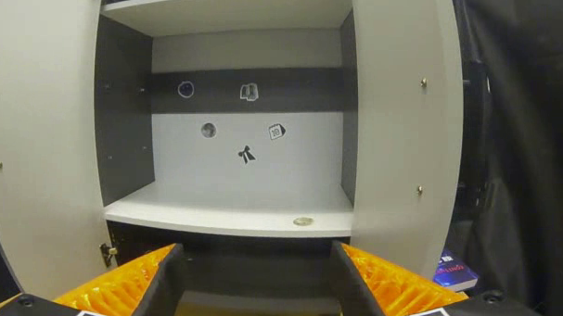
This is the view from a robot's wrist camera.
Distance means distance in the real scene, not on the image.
Question: What's the straight distance from pixel [485, 192] over to pixel [359, 77]? Round it. Say it as you would aloud.
Answer: Eighty-six centimetres.

Question: Pixel [348, 73]: less than 120 centimetres from camera? True or false?
Answer: True.

Question: I'm trying to tell which is farther from the camera, pixel [268, 39] or pixel [139, 204].
Answer: Pixel [268, 39].

